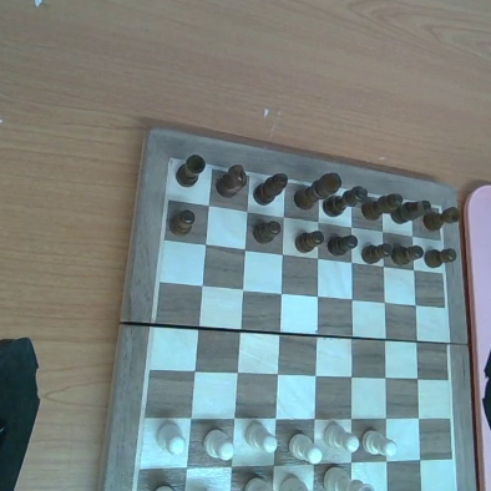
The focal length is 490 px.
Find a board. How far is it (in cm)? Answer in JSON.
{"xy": [211, 292], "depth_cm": 35.0}
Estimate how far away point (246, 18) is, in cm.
45.3
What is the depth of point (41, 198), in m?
0.348
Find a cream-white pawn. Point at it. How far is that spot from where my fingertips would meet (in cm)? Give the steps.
Where the fingertips would meet: at (262, 370), depth ≈ 9.5 cm
Cream-white pawn: at (303, 448), depth ≈ 33.4 cm
Forward = object depth - fingertip depth = 33.4 - 9.5 = 23.9 cm
Right of the fingertips ≈ 3.0 cm
Down from the fingertips ≈ 14.1 cm
Distance = √(forward² + right² + down²) = √(23.9² + 3.0² + 14.1²) = 27.9 cm
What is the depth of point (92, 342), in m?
0.336
